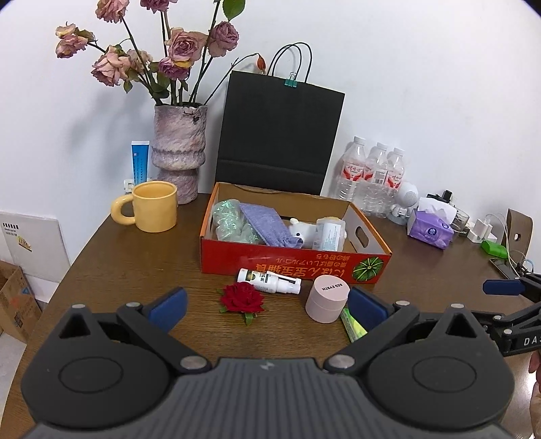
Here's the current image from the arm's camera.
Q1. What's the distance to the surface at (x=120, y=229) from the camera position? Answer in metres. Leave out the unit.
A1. 0.463

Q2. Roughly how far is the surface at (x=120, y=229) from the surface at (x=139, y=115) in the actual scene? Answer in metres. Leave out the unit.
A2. 0.328

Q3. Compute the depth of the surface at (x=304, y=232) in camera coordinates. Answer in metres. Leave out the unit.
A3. 0.494

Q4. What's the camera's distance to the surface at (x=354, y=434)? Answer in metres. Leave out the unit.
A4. 0.034

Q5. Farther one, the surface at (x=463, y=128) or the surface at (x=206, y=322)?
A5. surface at (x=463, y=128)

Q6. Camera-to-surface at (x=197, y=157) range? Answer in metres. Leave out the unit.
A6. 0.556

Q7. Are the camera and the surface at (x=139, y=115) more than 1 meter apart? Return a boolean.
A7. false

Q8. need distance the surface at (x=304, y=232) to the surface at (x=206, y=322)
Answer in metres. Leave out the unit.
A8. 0.261

